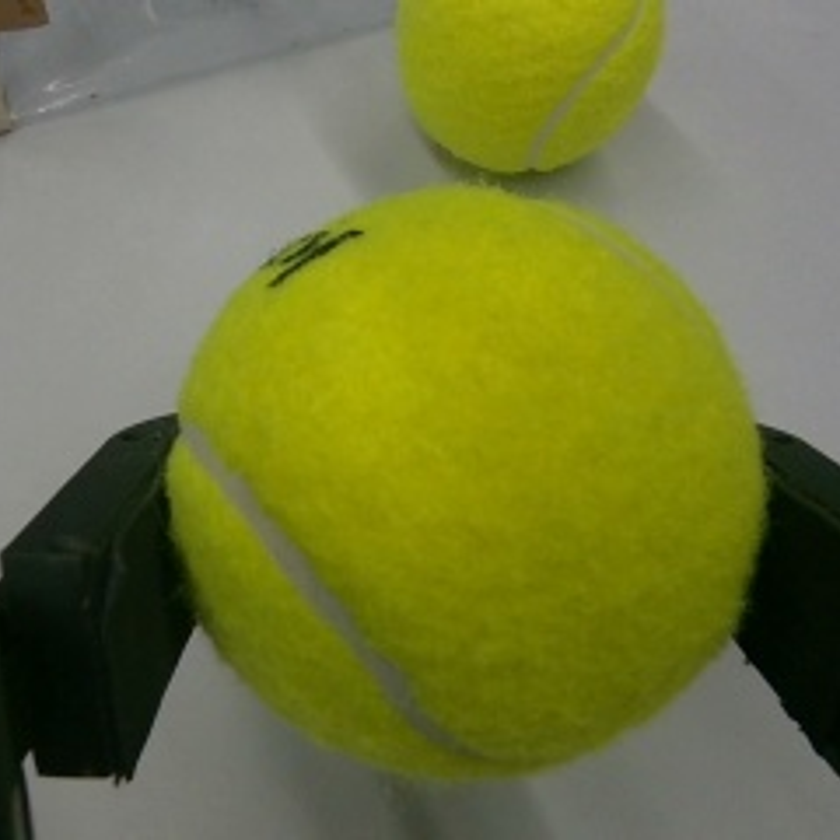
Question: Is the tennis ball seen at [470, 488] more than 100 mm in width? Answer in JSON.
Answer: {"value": false}

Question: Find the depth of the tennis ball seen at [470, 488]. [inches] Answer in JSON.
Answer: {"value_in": 2.5}

